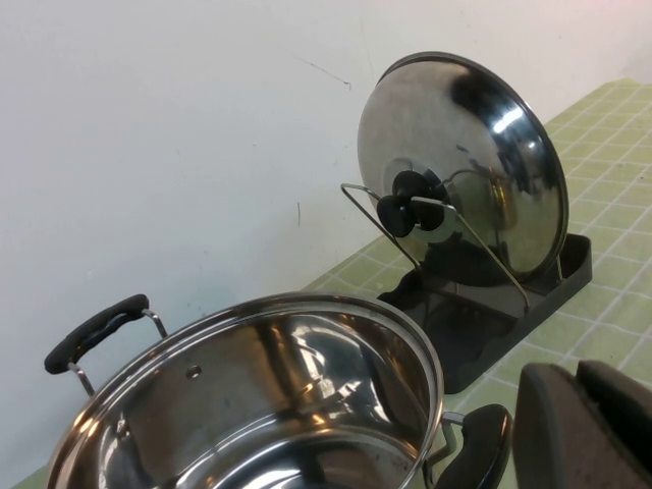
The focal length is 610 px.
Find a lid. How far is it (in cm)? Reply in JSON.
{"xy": [442, 119], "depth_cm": 46.5}
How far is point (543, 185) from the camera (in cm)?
44.4
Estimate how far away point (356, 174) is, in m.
0.72
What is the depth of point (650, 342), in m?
0.50
